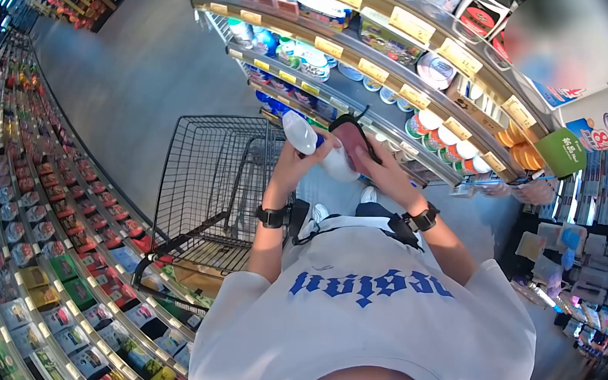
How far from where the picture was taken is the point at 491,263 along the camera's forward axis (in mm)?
289

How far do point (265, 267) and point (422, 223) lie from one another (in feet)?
0.986

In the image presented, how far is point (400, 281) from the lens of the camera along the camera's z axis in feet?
0.967

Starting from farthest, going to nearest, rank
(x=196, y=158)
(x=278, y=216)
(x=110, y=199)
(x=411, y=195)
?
(x=110, y=199) > (x=196, y=158) > (x=278, y=216) > (x=411, y=195)

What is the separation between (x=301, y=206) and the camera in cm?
44.5

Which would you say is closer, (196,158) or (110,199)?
(196,158)

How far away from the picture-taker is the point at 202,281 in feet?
2.794

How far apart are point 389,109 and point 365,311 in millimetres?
627

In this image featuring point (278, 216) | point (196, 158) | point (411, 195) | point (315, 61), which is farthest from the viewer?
point (196, 158)

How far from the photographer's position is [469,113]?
1.194ft

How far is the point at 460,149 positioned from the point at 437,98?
23.3cm

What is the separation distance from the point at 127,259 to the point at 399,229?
157.3 cm

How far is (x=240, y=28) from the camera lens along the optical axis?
1.990 ft

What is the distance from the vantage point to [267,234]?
420 millimetres

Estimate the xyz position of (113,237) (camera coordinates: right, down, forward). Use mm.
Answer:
(-1301, 332, 1192)

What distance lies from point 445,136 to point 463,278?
37.7 cm

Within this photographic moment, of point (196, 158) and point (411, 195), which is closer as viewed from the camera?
point (411, 195)

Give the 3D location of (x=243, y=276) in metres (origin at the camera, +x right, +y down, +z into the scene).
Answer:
(-0.108, 0.154, 0.391)

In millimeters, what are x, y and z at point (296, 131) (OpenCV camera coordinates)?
(-12, -90, 351)

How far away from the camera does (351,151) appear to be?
0.430m

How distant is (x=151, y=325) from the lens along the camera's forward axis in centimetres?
85.3

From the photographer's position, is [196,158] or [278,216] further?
[196,158]

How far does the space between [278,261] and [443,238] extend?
31.4 centimetres
